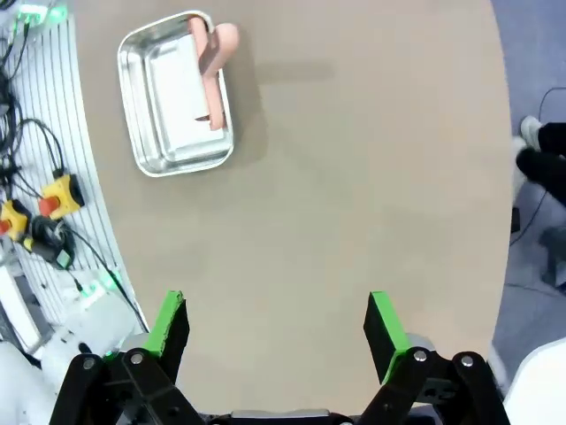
The straight-line distance between the pan at (176, 93) and the stop button at (49, 202) is 39 cm.
A string stretched from the spot at pixel (477, 275) to the spot at pixel (562, 220) would measure 123 cm.
Relative to the camera, the spot at pixel (245, 290) sits at a depth of 46 cm.
From the spot at pixel (543, 343) to the spot at pixel (245, 290) it is 190 cm.
The photo places the stop button at (49, 202) at a depth of 52 cm.
